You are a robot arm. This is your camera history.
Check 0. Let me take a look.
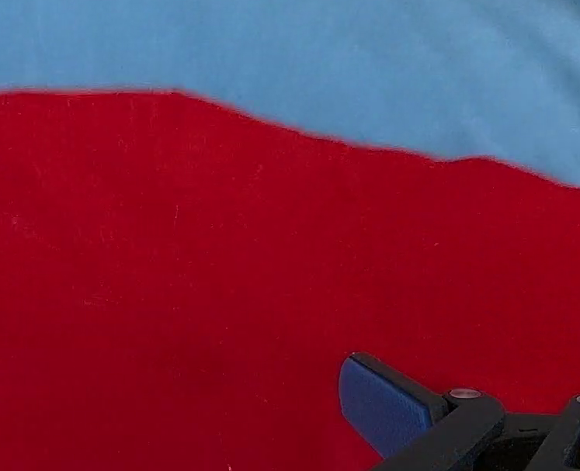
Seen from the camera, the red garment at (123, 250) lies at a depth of 18.5 cm.
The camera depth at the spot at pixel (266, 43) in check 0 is 29.0 cm.
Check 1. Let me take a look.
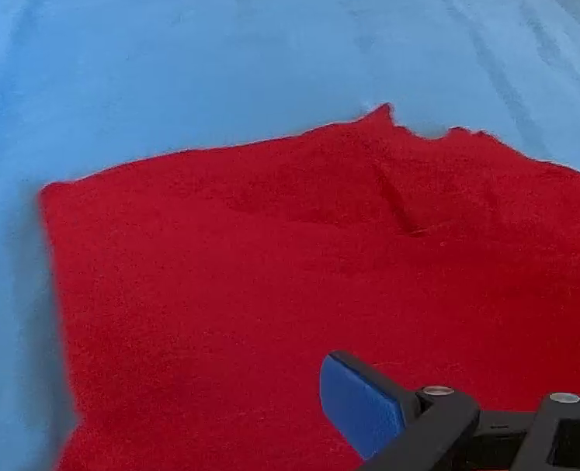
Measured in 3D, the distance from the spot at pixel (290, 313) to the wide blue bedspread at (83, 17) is 26.6 cm.
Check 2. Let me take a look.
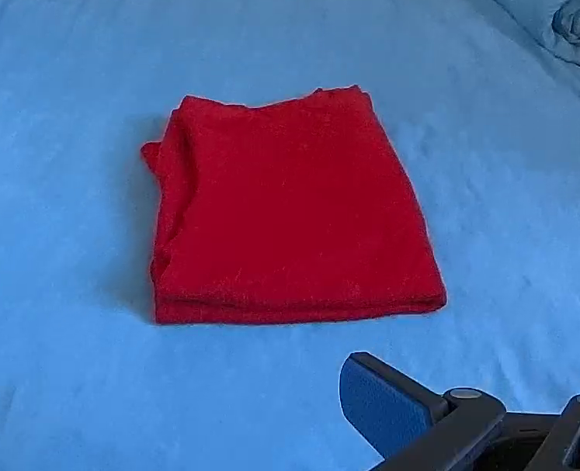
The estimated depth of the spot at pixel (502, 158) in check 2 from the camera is 60.5 cm.
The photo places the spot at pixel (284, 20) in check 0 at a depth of 31.0 cm.
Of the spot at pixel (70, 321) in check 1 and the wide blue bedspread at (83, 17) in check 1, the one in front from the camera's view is the spot at pixel (70, 321) in check 1.
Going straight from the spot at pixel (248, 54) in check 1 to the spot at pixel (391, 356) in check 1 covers 23.2 cm.
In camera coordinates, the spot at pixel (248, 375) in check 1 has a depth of 21.4 cm.
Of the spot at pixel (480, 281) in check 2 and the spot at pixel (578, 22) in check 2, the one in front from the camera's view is the spot at pixel (480, 281) in check 2.
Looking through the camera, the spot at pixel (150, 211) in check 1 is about 25.6 cm away.
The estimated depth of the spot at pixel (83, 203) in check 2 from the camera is 46.9 cm.
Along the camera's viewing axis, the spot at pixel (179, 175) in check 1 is 27.9 cm out.
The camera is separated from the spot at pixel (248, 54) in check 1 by 37.8 cm.
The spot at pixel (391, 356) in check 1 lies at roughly 23.8 cm from the camera.
